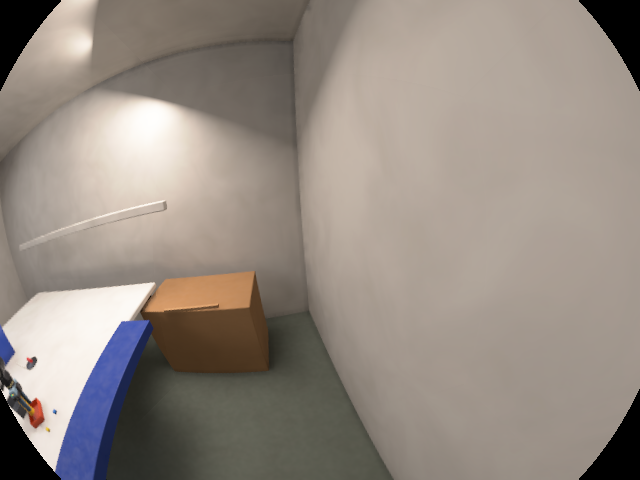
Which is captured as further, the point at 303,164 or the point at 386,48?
the point at 303,164

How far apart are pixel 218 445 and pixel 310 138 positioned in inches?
79.70

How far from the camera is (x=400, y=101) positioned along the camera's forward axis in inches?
16.52

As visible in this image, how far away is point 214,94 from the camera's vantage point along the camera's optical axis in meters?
1.29

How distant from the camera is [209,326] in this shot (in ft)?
3.86

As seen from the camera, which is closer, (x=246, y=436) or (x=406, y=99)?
(x=406, y=99)

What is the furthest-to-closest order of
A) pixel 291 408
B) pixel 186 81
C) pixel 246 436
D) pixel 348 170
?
pixel 186 81 → pixel 291 408 → pixel 246 436 → pixel 348 170

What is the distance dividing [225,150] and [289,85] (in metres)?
0.76

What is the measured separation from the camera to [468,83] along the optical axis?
0.763 ft

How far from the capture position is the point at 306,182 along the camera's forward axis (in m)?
1.48

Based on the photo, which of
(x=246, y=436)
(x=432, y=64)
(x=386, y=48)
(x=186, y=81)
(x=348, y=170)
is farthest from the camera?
(x=186, y=81)

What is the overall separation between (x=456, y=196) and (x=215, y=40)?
6.709 feet

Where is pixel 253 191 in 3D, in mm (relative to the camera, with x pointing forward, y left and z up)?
(1641, 541, 394)

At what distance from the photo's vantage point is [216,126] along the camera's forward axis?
4.543 ft

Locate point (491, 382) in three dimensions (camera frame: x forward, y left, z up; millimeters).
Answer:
(248, -332, -275)

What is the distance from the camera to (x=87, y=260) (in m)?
1.25

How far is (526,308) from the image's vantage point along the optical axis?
205 mm

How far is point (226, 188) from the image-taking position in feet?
5.14

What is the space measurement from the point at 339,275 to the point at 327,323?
579 mm

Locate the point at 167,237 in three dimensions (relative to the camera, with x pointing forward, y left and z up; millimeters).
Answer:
(1518, 1324, 22)

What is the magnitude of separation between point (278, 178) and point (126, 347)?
1.56m

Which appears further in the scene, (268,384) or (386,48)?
(268,384)

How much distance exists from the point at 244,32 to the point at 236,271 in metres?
2.09
